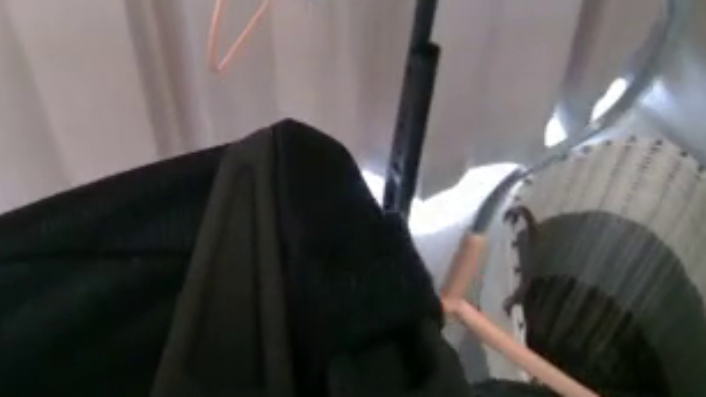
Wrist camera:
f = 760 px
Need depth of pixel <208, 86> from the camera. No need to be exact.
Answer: Approx. 126 cm.
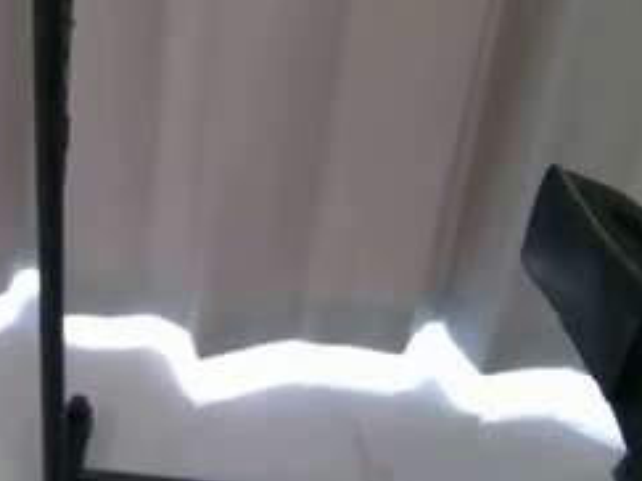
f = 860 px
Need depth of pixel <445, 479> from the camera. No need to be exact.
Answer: Approx. 113 cm.
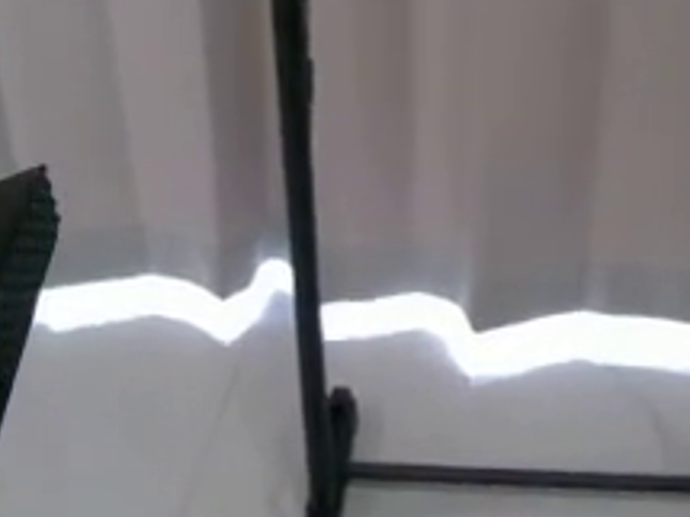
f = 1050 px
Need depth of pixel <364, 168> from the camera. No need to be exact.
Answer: Approx. 135 cm.
